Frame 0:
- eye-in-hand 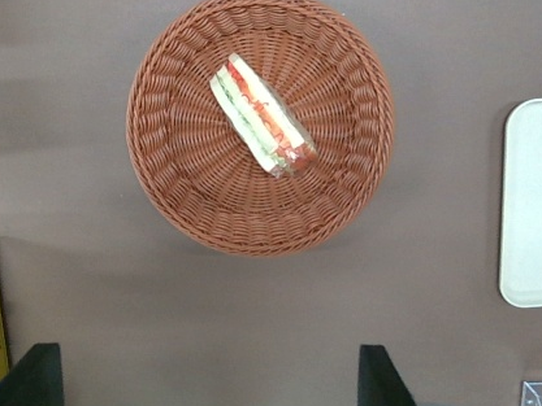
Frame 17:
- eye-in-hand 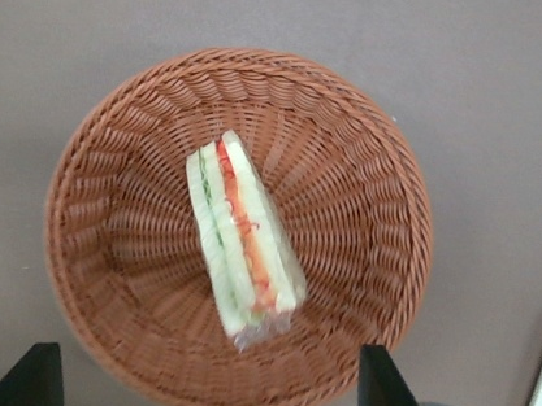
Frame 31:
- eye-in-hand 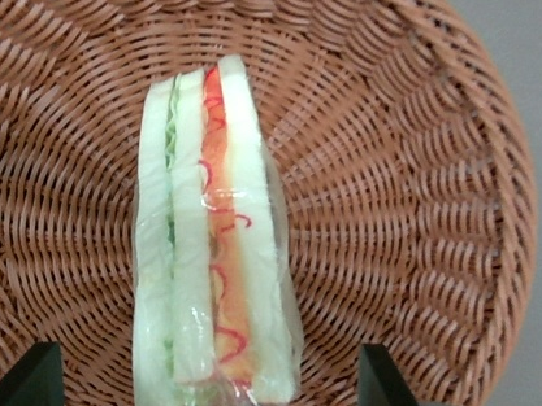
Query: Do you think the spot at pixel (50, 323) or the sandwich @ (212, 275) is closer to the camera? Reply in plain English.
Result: The sandwich @ (212, 275) is nearer the lens.
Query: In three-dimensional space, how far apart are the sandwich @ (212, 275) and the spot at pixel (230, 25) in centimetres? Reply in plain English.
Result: 13.5 centimeters or so.
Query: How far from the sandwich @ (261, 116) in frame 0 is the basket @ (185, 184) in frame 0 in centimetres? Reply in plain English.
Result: Around 15.3 centimeters.
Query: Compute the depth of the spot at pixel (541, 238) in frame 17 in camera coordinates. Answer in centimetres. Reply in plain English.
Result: Its depth is about 44.2 centimeters.
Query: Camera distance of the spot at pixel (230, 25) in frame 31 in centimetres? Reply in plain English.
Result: Depth: 24.2 centimeters.
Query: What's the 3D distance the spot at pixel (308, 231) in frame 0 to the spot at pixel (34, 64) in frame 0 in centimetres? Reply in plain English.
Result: Around 38.2 centimeters, point to point.
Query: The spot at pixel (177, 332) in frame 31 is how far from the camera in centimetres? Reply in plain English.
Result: Approximately 15.7 centimeters.
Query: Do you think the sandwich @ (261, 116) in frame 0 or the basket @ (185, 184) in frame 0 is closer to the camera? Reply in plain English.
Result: The sandwich, it seems.
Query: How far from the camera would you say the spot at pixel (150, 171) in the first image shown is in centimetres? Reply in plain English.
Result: It's about 57.0 centimeters away.
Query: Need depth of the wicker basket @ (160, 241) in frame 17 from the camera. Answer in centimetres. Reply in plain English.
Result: Roughly 42.3 centimeters from the viewpoint.
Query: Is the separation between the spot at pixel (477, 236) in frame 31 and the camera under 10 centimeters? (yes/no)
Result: no
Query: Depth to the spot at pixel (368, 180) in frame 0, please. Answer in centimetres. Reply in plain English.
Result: Its depth is about 56.9 centimeters.
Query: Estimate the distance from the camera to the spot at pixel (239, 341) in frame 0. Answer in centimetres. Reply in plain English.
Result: The depth is 67.9 centimeters.
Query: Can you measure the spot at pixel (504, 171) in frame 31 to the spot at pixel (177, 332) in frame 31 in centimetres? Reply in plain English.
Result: Just about 14.8 centimeters.
